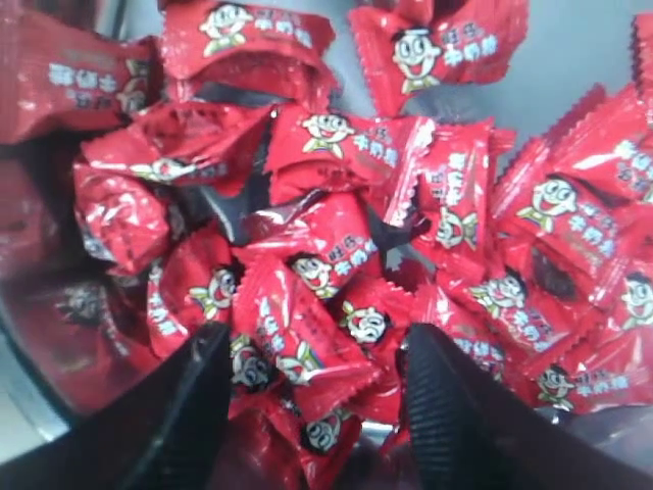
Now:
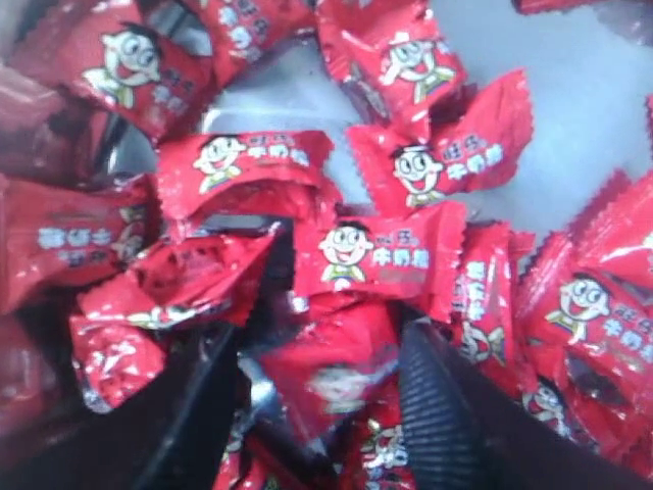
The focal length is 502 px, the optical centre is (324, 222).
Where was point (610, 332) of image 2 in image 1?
[575, 227]
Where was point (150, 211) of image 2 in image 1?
[153, 74]
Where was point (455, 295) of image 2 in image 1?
[436, 182]
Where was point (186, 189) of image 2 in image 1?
[190, 50]
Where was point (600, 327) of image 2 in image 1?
[566, 222]
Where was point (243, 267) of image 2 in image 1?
[241, 132]
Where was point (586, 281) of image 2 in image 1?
[558, 181]
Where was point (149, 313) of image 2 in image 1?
[151, 166]
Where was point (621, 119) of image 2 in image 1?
[609, 37]
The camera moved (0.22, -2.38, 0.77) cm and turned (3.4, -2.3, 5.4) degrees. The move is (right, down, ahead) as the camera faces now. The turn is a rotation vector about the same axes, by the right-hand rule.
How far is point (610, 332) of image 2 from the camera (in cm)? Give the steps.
Same point in image 1: (575, 227)
Lens distortion: small
Corrected for the turn = (575, 227) rotated by (-3.4, 2.3, -5.4) degrees = (602, 232)
Shift in y = 232 - 332 = -100 px
Pixels from centre = 232 - 222 = 10 px
Depth = (focal length * move down - pixels from centre * move ahead) / shift = (502 * (-2.38) - 10 * 0.77) / (-100) = (-1194.76 - 7.7) / (-100) = -1202.46 / (-100) = 12.0 cm
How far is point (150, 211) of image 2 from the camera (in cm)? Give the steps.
Same point in image 1: (153, 74)
Lens distortion: small
Corrected for the turn = (153, 74) rotated by (-3.4, 2.3, -5.4) degrees = (166, 123)
Shift in y = 123 - 211 = -88 px
Pixels from centre = 123 - 222 = -99 px
Depth = (focal length * move down - pixels from centre * move ahead) / shift = (502 * (-2.38) - (-99) * 0.77) / (-88) = (-1194.76 - (-76.23)) / (-88) = -1118.53 / (-88) = 12.7 cm
